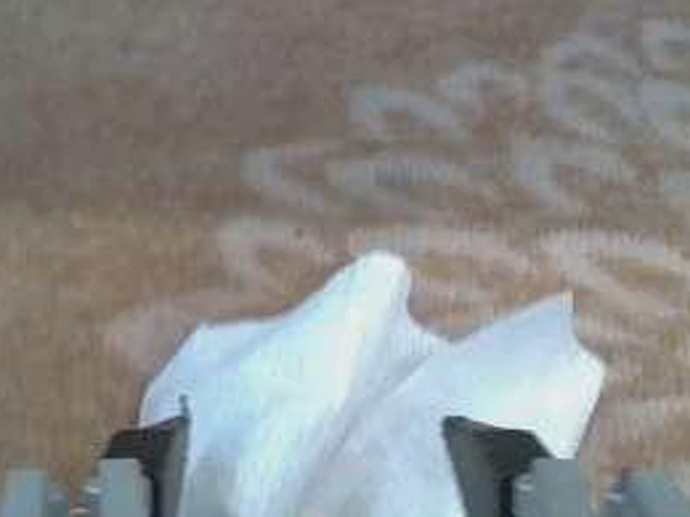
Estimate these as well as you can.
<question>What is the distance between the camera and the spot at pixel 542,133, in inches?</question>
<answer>15.7 inches.</answer>
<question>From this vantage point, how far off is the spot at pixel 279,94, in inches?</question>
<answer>17.1 inches.</answer>
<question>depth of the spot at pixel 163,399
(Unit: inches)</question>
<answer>11.2 inches.</answer>
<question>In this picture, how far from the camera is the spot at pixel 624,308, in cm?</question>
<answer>31.8 centimetres.</answer>
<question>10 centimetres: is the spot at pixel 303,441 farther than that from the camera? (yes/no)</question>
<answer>Yes.</answer>
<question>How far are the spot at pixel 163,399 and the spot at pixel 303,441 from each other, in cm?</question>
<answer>5.1 centimetres.</answer>
